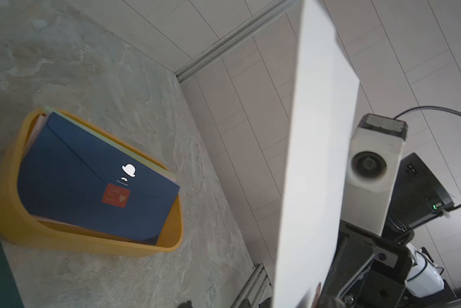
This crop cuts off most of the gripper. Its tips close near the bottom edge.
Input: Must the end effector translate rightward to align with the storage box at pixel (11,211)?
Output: no
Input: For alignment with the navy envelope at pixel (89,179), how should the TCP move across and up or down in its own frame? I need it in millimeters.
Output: 232 mm to the left / 56 mm down
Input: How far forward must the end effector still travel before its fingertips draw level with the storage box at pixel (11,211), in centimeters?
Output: 12.7 cm
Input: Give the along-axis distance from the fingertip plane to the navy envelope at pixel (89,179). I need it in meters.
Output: 0.212 m
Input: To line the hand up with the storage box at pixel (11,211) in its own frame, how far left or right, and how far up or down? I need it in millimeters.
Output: 250 mm to the left / 45 mm down
